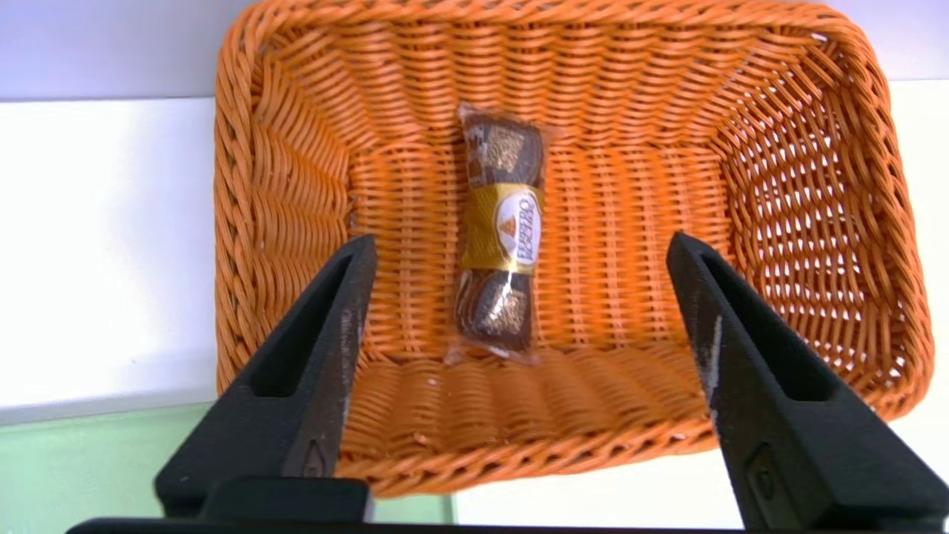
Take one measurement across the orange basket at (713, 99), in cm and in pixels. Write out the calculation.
Actual span ≈ 29.0 cm
Opposite edges: (216, 250), (914, 240)
Span in the image = √((914 − 216)² + (250 − 240)²) = 698 px
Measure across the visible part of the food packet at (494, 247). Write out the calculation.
Actual span ≈ 11.8 cm
Opposite edges: (488, 349), (504, 116)
Span in the image = √((504 − 488)² + (349 − 116)²) = 234 px
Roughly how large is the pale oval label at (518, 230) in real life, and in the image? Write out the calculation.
Actual span ≈ 3.4 cm
Opposite edges: (518, 190), (518, 262)
Span in the image = 262 − 190 = 72 px
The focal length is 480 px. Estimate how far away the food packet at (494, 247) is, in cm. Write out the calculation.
Depth = focal length × actual span ÷ span in the image = 480 × 11.8 ÷ 234 = 24.2 cm
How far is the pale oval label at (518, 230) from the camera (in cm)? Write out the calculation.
Depth = focal length × actual span ÷ span in the image = 480 × 3.4 ÷ 72 = 22.7 cm
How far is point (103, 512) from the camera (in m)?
0.232
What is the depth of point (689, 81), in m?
0.251
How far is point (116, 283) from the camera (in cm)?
25.1
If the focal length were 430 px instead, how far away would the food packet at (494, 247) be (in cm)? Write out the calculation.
Depth = focal length × actual span ÷ span in the image = 430 × 11.8 ÷ 234 = 21.7 cm
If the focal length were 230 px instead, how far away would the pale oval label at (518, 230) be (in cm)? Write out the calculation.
Depth = focal length × actual span ÷ span in the image = 230 × 3.4 ÷ 72 = 10.9 cm
